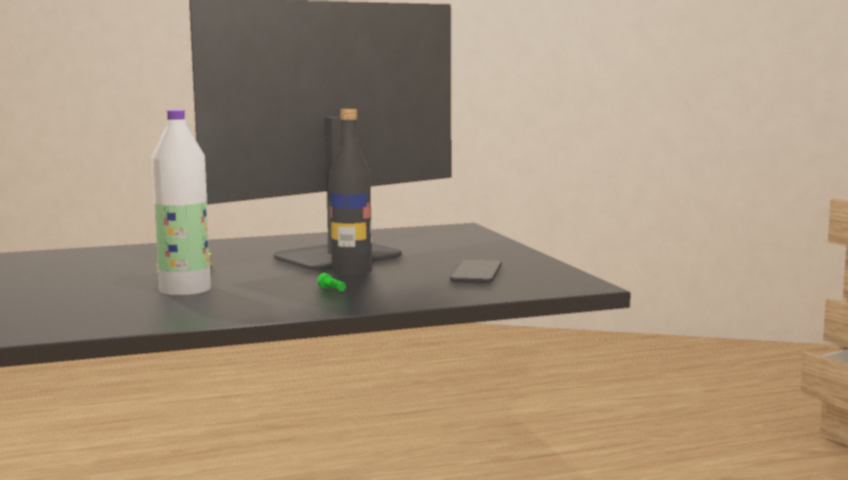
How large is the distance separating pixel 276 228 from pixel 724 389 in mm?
2033

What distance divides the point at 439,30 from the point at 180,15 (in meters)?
2.599

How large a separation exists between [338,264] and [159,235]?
0.333m

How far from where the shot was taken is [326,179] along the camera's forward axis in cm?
201.5

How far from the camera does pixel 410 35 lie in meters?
2.098

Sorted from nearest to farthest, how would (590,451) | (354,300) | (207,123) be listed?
(354,300), (207,123), (590,451)

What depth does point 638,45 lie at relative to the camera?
3981 millimetres

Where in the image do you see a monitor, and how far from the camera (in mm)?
(300, 89), 1954 mm

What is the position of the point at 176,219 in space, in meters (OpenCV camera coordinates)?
(-0.417, -0.035, 1.733)

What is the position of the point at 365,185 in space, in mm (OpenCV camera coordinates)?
(-107, -100, 1881)

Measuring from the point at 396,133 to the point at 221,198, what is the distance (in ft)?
1.358

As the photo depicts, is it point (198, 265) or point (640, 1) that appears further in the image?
point (640, 1)

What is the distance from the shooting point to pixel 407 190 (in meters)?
4.325

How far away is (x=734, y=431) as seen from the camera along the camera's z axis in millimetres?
3109

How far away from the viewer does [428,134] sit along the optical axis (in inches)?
85.17

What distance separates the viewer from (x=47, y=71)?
15.281 ft

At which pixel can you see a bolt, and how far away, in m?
(330,283), 1.765 m

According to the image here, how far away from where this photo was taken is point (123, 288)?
180.7cm

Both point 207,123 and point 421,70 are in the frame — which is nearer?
point 207,123
